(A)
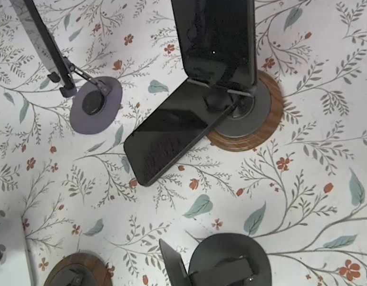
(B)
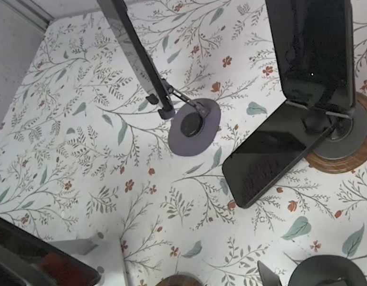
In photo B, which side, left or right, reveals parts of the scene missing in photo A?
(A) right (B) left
B
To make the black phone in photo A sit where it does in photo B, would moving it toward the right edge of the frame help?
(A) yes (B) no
A
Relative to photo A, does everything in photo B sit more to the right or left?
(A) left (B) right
B
